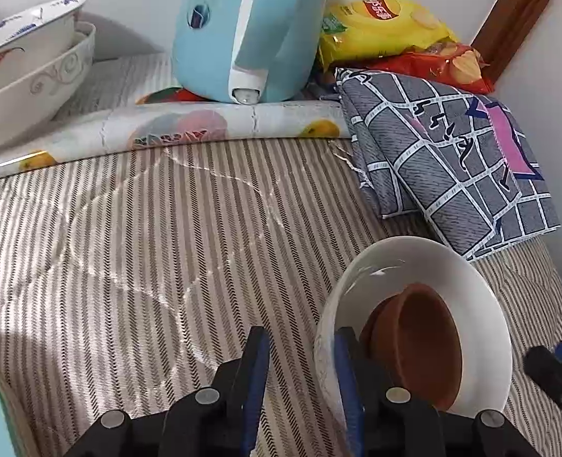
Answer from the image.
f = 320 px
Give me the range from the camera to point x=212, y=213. 217 mm
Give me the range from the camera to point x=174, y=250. 197 mm
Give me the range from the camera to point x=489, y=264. 253 mm
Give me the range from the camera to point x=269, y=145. 267 mm
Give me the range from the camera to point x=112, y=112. 232 mm
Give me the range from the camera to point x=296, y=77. 278 mm
